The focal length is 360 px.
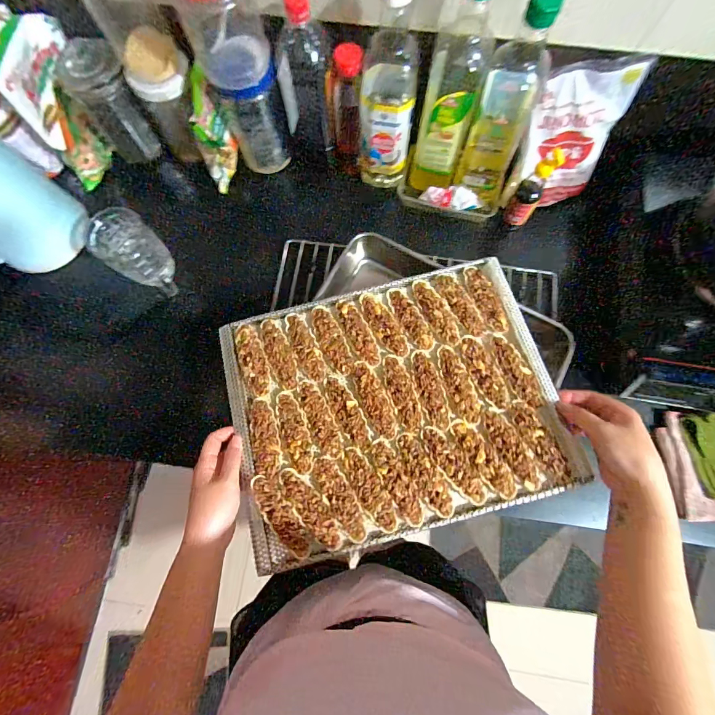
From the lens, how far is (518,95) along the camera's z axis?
1.650 ft

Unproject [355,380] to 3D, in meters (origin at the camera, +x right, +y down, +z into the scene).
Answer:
(-0.002, 0.029, 0.464)

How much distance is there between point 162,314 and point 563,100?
2.767ft

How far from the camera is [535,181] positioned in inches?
21.34

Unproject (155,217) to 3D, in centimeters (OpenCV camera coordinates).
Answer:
(-40.2, -27.8, 72.3)

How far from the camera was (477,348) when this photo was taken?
46.8 cm

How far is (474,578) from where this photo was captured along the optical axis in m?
1.283

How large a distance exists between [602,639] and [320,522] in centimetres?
30.3

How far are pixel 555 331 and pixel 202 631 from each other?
1.814 feet

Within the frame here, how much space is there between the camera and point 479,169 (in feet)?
1.837

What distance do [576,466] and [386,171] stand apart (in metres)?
0.523

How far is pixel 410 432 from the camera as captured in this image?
1.460 feet

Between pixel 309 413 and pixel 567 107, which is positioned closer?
pixel 309 413

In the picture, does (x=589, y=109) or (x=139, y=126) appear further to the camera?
(x=139, y=126)

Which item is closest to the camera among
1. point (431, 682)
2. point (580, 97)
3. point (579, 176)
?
point (431, 682)

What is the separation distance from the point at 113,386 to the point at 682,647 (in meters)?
0.997

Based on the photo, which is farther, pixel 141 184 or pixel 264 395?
pixel 141 184

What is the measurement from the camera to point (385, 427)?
1.460ft

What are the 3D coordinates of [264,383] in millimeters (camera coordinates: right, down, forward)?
(-120, 34, 469)

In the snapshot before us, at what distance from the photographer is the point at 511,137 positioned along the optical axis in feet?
1.738

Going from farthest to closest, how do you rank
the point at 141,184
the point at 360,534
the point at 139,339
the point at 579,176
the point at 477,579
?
the point at 477,579 > the point at 139,339 > the point at 141,184 > the point at 579,176 > the point at 360,534

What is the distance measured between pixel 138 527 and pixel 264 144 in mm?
1350

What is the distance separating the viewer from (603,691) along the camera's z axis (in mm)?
339
